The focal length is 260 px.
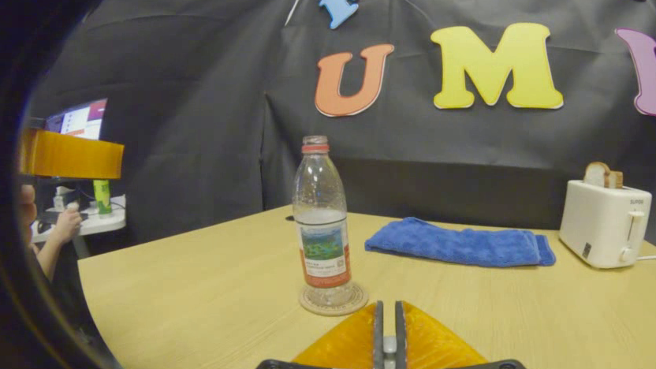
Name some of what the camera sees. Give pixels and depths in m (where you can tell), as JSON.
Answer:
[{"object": "folded blue towel", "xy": [461, 244], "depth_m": 0.443}, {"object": "water bottle", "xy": [321, 221]}, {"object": "white toaster", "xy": [605, 222], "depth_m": 0.242}, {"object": "round coaster", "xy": [333, 300], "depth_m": 0.292}]

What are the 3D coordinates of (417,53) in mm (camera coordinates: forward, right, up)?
(724, 263, 503)

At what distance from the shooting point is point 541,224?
52.2 cm

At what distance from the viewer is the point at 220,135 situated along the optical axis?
1.031 metres

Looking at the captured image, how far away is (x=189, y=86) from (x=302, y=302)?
123.2 centimetres

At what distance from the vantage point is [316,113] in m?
1.019

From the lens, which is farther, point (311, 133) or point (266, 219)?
point (311, 133)

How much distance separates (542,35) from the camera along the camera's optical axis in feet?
1.372

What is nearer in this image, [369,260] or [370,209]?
[369,260]

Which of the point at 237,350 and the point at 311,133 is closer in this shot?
the point at 237,350

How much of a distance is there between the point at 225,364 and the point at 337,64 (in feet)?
3.515

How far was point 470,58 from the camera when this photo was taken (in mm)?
601

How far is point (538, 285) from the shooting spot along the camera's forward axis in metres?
0.261

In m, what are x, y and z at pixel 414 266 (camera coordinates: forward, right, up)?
(0.409, 0.146, -0.159)

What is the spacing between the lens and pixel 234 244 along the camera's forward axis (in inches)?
22.95

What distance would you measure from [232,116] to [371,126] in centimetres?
61.3

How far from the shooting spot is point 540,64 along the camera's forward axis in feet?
1.477

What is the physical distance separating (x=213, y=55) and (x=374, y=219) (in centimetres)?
113.5
